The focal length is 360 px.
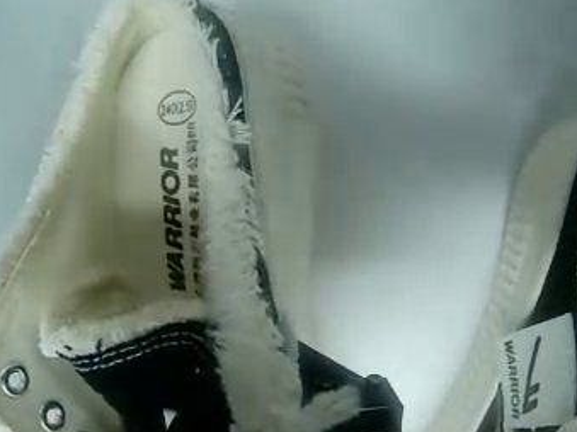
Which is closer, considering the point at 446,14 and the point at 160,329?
the point at 160,329

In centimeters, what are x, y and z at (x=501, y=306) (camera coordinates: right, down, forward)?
(8.5, 3.6, 12.3)

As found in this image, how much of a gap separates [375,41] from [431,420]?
175 millimetres

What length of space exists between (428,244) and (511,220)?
0.121 feet

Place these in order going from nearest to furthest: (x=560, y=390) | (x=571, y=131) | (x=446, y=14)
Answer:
(x=560, y=390) → (x=571, y=131) → (x=446, y=14)

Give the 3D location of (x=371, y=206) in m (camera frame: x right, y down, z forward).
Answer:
(0.034, -0.004, 0.143)

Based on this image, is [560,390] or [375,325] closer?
[560,390]

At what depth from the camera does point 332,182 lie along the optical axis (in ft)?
0.478

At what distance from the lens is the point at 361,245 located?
145 mm

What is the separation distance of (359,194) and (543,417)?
0.358ft

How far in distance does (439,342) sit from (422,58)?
4.75 inches

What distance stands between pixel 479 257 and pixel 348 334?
0.214ft

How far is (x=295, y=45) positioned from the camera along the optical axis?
143 millimetres

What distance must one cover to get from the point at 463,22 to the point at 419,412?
0.177 metres

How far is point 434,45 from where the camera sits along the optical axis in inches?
5.06

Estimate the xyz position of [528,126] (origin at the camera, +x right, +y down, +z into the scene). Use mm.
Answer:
(99, -37, 121)

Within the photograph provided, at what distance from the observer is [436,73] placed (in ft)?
0.426

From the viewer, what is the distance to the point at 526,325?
102 mm

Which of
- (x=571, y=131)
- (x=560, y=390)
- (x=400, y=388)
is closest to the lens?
(x=560, y=390)

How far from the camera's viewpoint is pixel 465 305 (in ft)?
0.446

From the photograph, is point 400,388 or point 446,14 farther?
point 400,388

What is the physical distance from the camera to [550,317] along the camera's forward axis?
3.57 inches

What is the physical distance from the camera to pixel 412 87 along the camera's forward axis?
5.25 inches
